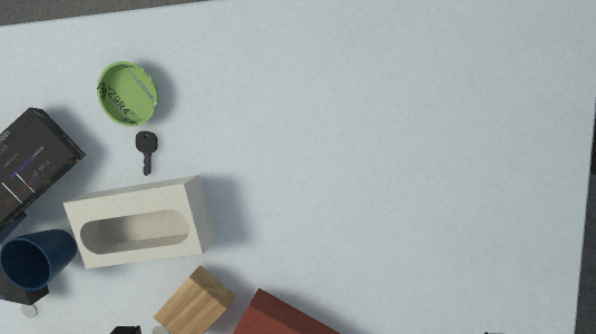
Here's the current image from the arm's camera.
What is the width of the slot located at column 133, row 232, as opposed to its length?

About 32mm

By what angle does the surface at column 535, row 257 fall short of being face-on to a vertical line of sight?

About 0°

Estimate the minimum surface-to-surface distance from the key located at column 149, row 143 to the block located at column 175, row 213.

About 7mm

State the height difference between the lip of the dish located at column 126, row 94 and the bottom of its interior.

About 9mm

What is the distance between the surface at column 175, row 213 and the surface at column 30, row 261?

About 157mm

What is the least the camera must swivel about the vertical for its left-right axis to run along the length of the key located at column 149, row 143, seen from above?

About 83°

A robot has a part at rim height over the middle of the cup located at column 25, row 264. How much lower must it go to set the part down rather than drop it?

About 39mm

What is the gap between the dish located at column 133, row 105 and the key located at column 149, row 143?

About 7mm

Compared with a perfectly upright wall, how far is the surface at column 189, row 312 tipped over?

About 90°

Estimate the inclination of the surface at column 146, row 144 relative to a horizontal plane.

About 1°

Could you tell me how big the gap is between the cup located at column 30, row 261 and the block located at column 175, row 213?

About 23mm

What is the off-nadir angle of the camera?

About 16°

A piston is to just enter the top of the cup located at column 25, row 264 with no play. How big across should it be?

About 48mm

